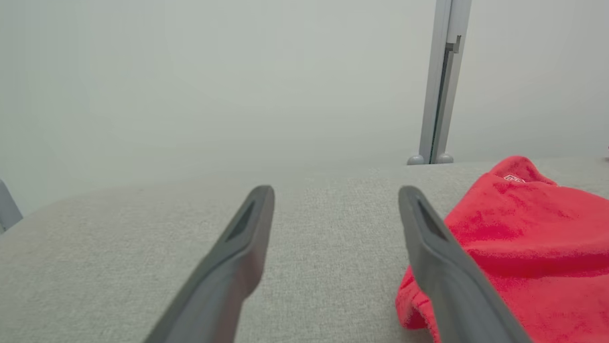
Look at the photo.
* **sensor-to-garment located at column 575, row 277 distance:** 0.19 m
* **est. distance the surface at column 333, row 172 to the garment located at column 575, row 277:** 0.30 m
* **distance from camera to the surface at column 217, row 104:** 0.70 m
